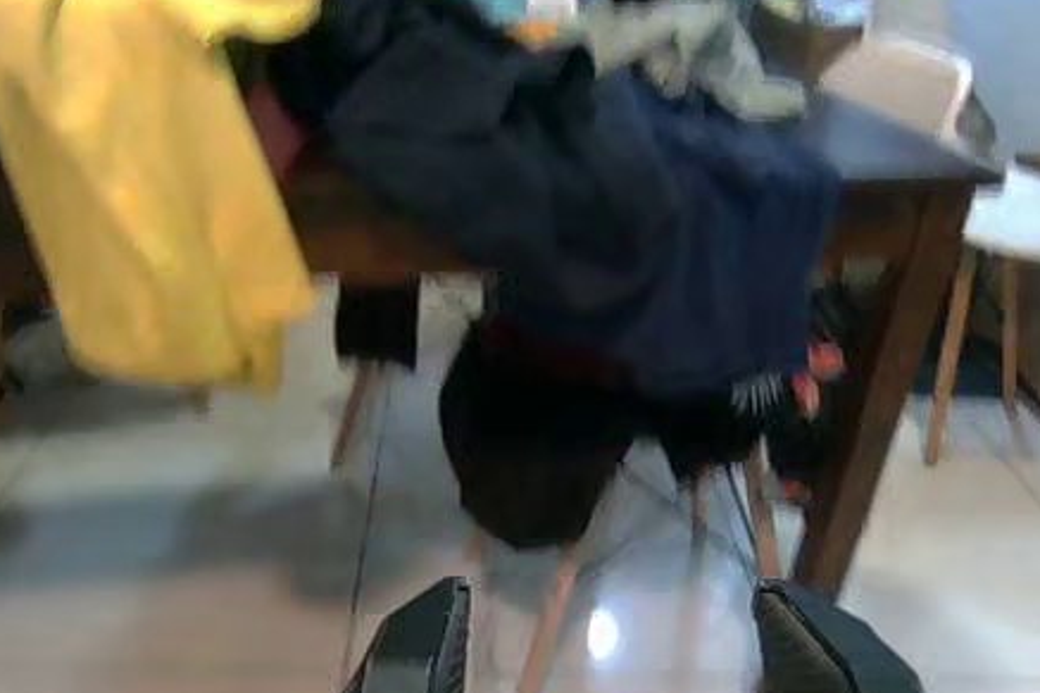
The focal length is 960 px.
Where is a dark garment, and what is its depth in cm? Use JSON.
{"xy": [722, 320], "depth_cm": 63.3}
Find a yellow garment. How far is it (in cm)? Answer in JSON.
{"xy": [98, 72], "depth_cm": 46.5}
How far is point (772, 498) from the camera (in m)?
0.931
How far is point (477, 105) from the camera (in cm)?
53.8
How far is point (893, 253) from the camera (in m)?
0.683
